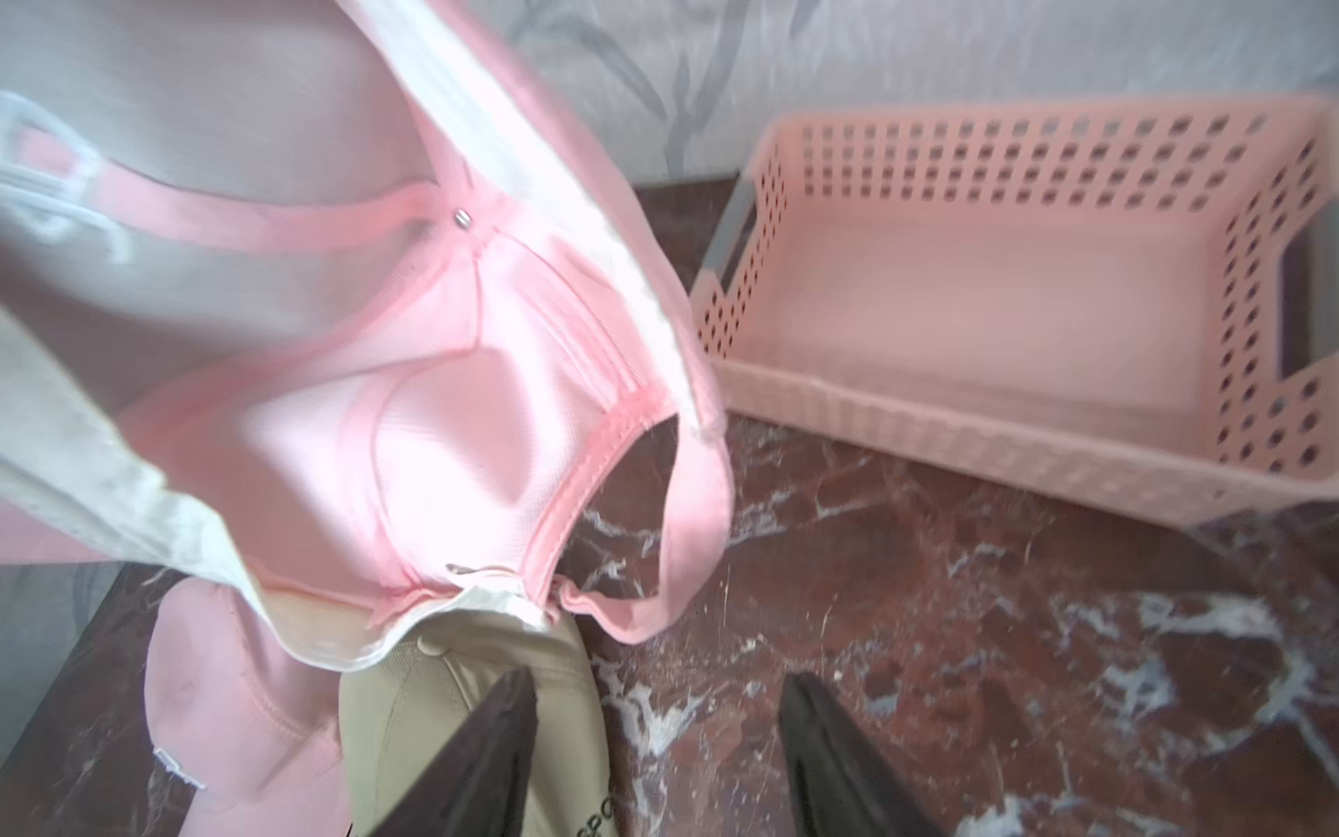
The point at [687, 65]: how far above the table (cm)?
Roughly 8.0 cm
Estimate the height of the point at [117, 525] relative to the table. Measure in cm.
Roughly 25.0 cm
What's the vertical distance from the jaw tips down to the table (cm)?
Roughly 22.2 cm
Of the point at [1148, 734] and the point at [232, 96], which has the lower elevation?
The point at [1148, 734]
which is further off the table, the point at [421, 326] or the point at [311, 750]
The point at [421, 326]
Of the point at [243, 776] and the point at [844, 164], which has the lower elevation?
The point at [844, 164]
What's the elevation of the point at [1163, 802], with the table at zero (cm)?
Roughly 0.0 cm
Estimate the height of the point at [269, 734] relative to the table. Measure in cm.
Roughly 8.1 cm
